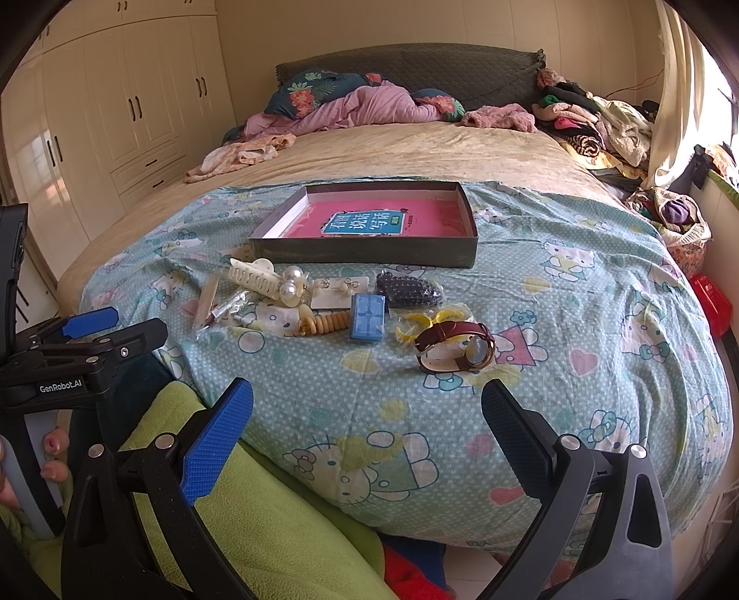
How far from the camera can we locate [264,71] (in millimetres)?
1908

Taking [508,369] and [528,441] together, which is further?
[508,369]

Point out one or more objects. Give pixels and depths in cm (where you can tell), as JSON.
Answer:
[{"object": "earring card", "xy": [340, 291], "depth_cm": 31.4}, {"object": "yellow bangle", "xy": [416, 323]}, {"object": "headboard", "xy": [431, 68], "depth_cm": 147.7}, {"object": "blue box", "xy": [368, 317], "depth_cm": 26.1}, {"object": "dark bead bag", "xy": [409, 289], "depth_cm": 29.0}, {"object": "brown-strap watch", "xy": [455, 351], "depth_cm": 25.6}]

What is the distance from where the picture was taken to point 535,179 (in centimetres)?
59.0

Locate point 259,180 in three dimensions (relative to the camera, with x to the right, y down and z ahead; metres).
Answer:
(-0.324, -0.371, 0.756)

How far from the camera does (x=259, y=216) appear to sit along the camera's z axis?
490mm

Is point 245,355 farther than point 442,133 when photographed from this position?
No

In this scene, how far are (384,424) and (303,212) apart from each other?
1.376ft

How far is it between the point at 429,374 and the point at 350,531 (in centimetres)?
20.2

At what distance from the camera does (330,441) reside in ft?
0.72

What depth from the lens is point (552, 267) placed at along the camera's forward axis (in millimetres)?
309

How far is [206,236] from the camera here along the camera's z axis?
509mm

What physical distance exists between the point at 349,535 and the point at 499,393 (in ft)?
0.90

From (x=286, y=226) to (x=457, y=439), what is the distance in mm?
412

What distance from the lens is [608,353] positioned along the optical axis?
0.21 metres

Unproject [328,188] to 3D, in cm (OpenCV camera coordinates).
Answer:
(-7.5, -22.5, 52.0)

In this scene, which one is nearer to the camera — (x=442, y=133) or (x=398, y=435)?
(x=398, y=435)

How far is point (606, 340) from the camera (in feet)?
0.71
